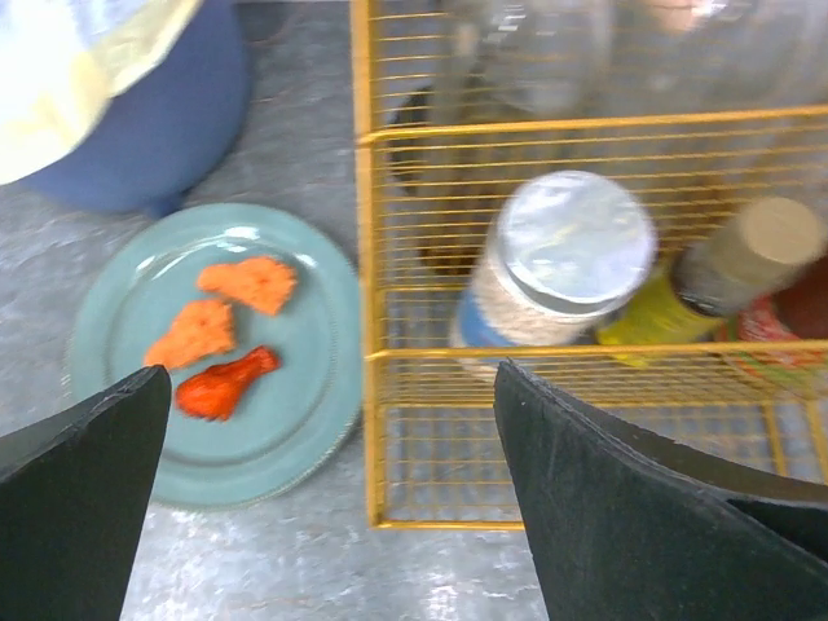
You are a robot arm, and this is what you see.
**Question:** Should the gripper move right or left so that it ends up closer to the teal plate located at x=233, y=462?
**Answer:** Left.

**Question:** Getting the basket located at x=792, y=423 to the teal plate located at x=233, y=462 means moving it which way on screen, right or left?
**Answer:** Left.

